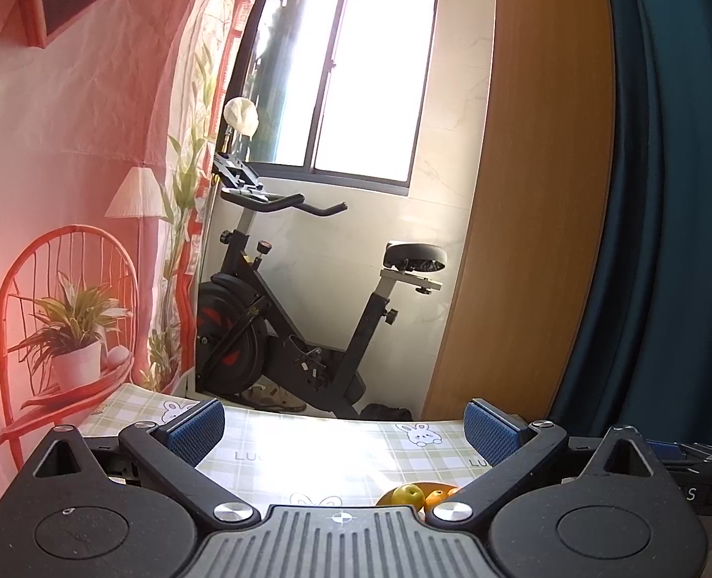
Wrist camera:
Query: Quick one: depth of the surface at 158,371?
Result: 38.9 inches
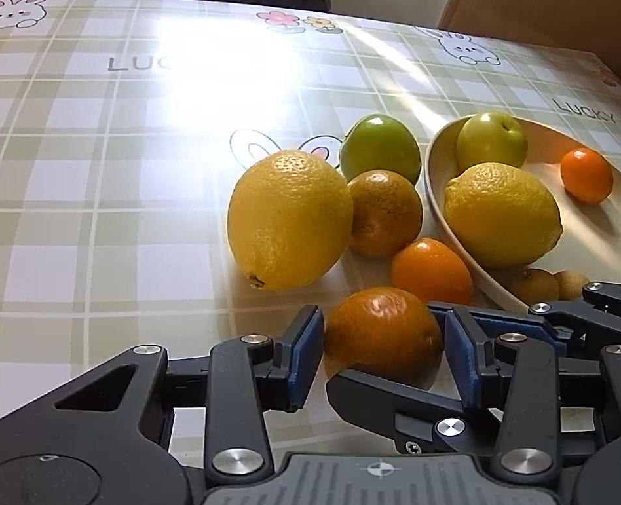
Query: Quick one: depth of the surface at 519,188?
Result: 8.7 inches
